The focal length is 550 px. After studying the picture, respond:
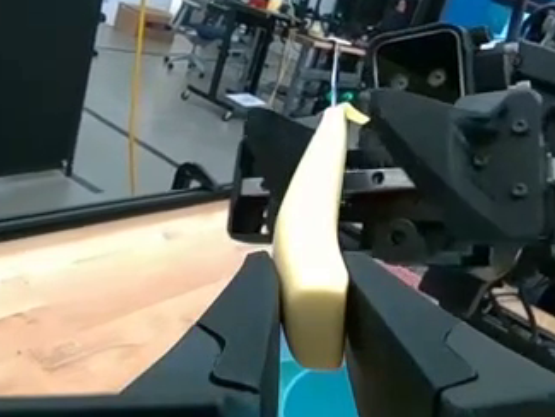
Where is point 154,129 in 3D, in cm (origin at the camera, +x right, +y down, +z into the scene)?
(-96.0, -62.0, 424.2)

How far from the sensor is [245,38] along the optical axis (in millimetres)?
5590

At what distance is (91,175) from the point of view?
314.4 cm

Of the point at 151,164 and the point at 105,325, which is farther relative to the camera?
the point at 151,164

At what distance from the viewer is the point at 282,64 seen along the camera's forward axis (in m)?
5.726

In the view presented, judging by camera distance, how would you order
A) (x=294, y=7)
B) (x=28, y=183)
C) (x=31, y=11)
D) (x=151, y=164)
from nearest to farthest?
(x=31, y=11)
(x=28, y=183)
(x=151, y=164)
(x=294, y=7)

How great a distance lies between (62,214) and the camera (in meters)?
0.643

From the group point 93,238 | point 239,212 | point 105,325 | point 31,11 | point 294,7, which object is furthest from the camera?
point 294,7

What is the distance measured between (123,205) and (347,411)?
1.390 ft

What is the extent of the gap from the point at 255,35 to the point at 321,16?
2.407 feet

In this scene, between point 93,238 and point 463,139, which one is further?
point 93,238

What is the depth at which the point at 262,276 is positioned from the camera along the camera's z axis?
9.5 centimetres

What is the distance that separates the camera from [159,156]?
3.749 m

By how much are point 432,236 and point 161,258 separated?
0.474 m

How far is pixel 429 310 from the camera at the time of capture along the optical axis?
8.1 cm

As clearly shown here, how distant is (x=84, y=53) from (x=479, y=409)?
303.2 cm

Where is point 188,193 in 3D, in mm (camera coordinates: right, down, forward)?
(-132, -22, 815)

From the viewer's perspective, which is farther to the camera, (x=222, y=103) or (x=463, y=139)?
(x=222, y=103)

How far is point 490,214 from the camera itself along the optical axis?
202mm

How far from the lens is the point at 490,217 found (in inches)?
7.92

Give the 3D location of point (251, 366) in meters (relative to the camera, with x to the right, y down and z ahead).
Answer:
(-0.003, 0.018, 0.065)

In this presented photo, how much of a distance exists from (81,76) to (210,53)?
3.113 metres

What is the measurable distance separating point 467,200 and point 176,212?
0.625 meters
